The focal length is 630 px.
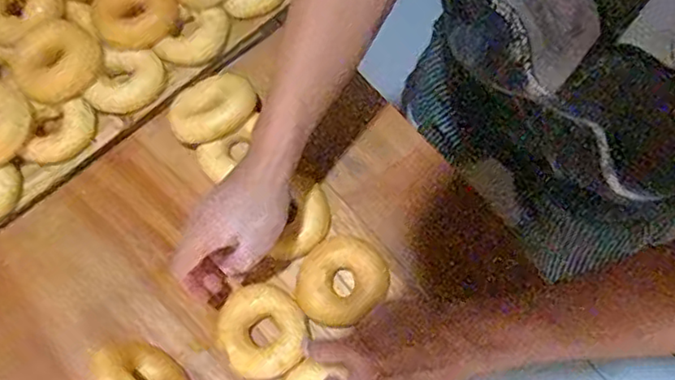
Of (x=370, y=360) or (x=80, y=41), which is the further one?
(x=80, y=41)

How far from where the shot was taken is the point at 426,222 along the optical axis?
66.1cm

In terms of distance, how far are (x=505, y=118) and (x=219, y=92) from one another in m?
0.311

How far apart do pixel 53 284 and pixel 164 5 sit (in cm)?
32.4

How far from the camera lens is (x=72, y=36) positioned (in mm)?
714

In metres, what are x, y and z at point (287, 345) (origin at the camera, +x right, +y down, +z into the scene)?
(-0.047, 0.147, 0.600)

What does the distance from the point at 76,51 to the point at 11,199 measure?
171 millimetres

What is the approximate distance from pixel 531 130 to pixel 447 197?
0.364 ft

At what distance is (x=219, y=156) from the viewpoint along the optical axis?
70.8 cm

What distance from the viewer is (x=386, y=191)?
697 millimetres

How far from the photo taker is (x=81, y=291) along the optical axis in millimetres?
669

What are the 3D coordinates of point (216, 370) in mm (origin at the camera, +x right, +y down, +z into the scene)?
(-118, 177, 624)

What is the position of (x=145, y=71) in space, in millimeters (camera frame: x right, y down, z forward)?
(-212, -132, 722)

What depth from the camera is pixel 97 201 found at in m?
0.708

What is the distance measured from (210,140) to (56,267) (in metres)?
0.206

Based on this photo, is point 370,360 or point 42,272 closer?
point 370,360

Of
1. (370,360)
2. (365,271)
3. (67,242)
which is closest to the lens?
(370,360)

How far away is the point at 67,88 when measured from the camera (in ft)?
2.289

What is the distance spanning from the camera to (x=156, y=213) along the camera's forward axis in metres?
0.705

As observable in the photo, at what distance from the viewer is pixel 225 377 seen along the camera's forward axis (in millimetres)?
623

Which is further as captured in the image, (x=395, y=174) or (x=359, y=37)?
(x=395, y=174)

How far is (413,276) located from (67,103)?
0.414 metres

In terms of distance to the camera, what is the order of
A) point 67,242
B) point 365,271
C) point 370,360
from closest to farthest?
point 370,360 → point 365,271 → point 67,242
